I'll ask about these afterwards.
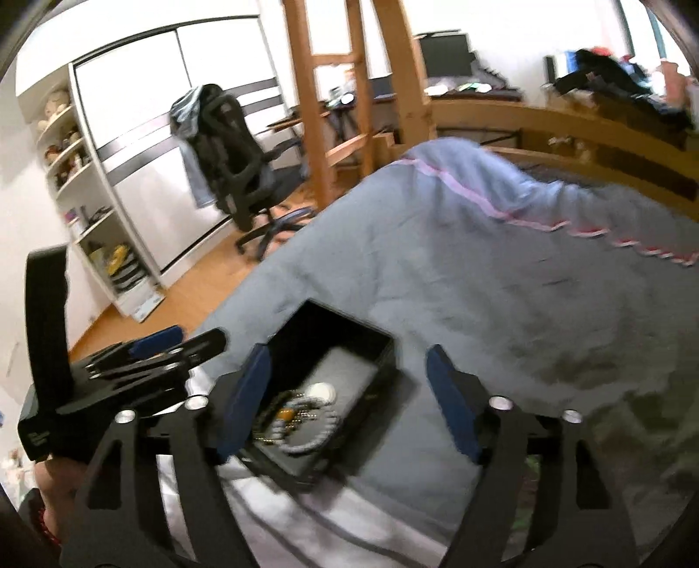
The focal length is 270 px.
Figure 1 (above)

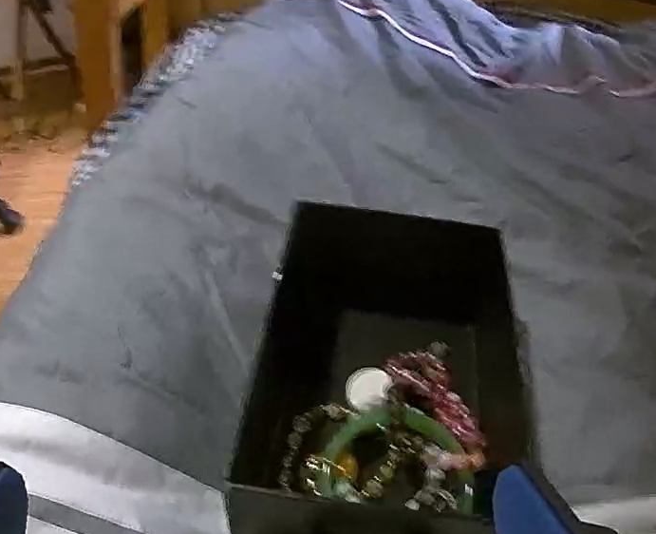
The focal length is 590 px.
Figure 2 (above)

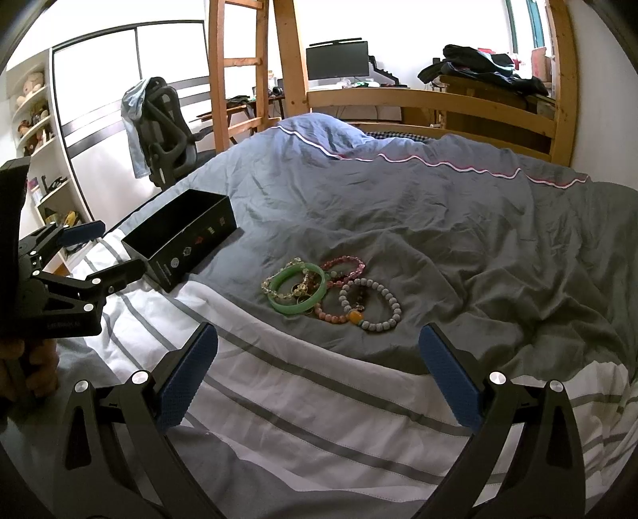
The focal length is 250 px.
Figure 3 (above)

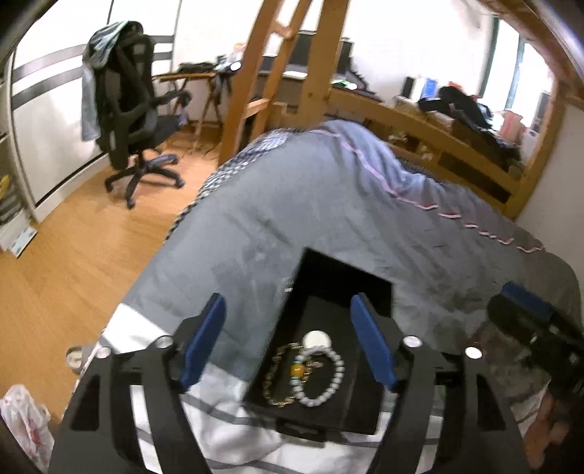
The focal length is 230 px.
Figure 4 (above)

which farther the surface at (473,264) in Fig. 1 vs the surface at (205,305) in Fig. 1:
the surface at (205,305) in Fig. 1
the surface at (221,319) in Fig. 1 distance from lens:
0.361m
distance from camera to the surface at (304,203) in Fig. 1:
2.122m
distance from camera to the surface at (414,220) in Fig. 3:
0.377m
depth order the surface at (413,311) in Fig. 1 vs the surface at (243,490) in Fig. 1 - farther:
the surface at (413,311) in Fig. 1
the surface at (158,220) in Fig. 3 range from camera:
0.388m
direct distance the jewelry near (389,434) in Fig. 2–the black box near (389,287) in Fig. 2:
0.117m
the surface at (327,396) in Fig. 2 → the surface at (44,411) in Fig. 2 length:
0.152m
